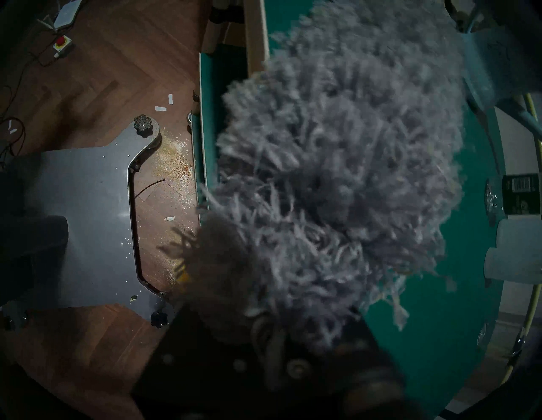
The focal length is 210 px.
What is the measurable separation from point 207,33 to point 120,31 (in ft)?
2.514

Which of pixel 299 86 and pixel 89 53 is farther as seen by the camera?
pixel 89 53

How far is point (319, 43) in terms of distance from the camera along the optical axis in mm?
98

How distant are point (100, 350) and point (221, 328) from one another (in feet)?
3.352

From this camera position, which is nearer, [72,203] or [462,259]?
[462,259]

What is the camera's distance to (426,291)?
17.6cm

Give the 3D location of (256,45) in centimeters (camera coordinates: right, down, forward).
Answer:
(-0.8, -10.6, 12.1)

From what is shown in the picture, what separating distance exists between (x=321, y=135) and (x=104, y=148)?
80.6 cm

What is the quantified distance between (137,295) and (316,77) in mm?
824

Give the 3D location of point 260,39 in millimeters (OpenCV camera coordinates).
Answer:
(-5, -106, 115)

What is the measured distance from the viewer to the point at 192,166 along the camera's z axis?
825 mm

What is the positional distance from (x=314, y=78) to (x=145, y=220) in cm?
83.5

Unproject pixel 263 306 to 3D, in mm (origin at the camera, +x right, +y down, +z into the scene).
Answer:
(-1, 29, 61)

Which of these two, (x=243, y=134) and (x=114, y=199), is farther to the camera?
(x=114, y=199)

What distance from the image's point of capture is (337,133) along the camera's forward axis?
0.080 meters

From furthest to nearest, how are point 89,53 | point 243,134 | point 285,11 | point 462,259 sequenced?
point 89,53
point 462,259
point 285,11
point 243,134

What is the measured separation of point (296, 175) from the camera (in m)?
0.076

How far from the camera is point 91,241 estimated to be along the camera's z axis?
0.605 m

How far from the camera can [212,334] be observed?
0.062 m

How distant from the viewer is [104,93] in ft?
2.233

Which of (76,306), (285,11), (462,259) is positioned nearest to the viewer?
(285,11)

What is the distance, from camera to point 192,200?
827 millimetres

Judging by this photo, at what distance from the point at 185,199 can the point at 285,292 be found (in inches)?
32.56
